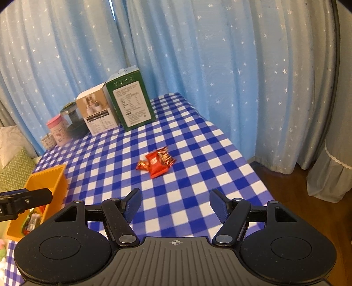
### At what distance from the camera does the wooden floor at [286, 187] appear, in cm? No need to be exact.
104

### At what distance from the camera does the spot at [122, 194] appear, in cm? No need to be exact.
38

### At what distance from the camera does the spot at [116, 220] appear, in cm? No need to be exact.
7

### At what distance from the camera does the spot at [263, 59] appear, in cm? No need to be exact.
69

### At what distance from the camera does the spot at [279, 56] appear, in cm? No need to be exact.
64

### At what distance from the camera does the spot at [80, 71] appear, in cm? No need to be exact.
76

